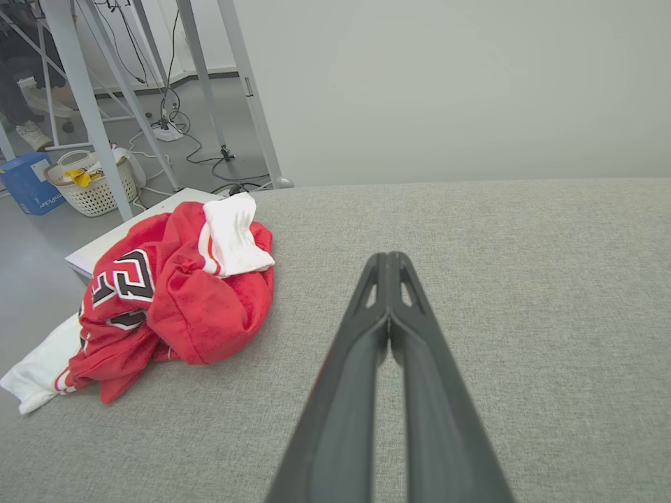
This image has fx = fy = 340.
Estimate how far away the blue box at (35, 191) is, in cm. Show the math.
Real size ≈ 18.9 cm
Endpoints: (18, 157), (46, 212)
Size in pixels = √((46 - 18)² + (212 - 157)²) = 62 px
Distance = focal length × real size / size in pixels = 340 × 18.9 / 62 = 103.6 cm
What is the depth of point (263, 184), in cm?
116.4
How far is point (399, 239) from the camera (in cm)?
32.5
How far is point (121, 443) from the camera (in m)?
0.200
